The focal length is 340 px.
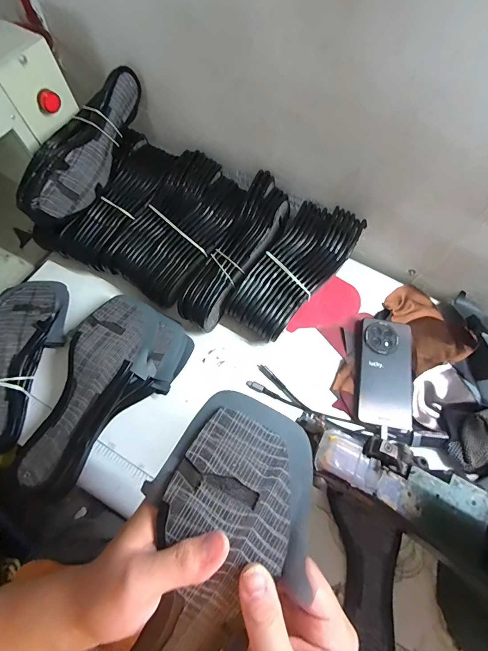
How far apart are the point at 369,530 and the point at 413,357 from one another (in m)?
0.249

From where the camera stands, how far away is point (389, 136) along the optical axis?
421 millimetres

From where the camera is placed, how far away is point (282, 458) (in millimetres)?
251

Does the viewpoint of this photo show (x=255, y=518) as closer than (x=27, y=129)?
Yes

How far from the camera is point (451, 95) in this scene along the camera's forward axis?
352 millimetres

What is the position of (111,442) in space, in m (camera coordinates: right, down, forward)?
(-0.182, 0.159, 0.484)

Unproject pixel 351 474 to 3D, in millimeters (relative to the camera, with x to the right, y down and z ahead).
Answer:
(95, 131, 311)

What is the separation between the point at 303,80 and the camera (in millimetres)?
438

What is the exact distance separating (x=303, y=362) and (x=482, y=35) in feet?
1.394

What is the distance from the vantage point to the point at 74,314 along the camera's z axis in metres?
0.550

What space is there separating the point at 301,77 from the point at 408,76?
0.469 ft

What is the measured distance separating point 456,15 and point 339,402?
1.511 feet

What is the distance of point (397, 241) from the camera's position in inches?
22.54

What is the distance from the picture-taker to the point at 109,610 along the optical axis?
0.738 ft

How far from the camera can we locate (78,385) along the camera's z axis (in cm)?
45.6

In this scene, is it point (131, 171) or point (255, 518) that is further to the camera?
point (131, 171)

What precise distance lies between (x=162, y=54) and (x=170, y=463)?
578mm

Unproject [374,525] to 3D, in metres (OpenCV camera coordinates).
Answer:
(0.164, 0.249, 0.441)

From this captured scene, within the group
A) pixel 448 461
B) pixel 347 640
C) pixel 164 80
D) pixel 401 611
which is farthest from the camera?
pixel 164 80

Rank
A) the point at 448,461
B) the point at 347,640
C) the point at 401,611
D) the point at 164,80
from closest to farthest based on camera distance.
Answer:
1. the point at 347,640
2. the point at 401,611
3. the point at 448,461
4. the point at 164,80

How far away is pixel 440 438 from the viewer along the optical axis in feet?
1.601

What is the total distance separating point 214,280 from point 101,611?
1.246 ft

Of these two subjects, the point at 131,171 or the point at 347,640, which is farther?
the point at 131,171
